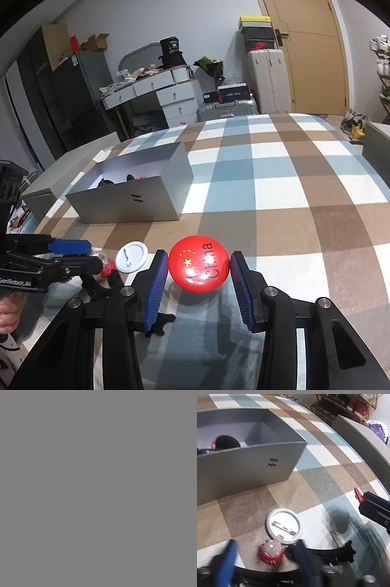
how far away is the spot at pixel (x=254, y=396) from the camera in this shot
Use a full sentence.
The spot at pixel (x=254, y=396) has a depth from the camera of 413 millimeters.
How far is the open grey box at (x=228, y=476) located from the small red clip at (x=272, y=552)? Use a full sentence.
A string stretched from the open grey box at (x=228, y=476) to the small red clip at (x=272, y=552) would measure 81 millimeters.
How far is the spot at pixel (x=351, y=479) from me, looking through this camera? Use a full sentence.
From the viewpoint of this photo, the spot at pixel (x=351, y=479) is 284 millimeters away.
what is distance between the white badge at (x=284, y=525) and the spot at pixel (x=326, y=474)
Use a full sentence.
A string stretched from the white badge at (x=284, y=525) to the spot at pixel (x=326, y=474) would measure 138 millimeters.
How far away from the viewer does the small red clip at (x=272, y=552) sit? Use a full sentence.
From the viewpoint of this photo, the small red clip at (x=272, y=552) is 120 millimeters away.
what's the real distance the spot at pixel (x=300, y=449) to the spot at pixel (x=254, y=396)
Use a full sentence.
The distance from the spot at pixel (x=300, y=449) to the spot at pixel (x=254, y=396) is 406 millimeters.
